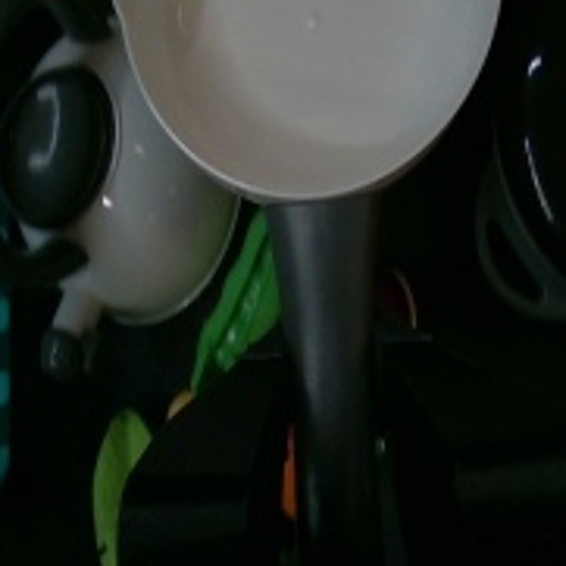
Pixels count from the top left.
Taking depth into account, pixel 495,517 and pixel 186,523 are 4.5 cm apart.
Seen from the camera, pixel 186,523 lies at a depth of 7.2 cm.
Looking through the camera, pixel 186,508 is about 7.2 cm away.
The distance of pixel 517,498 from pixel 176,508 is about 4.9 cm.
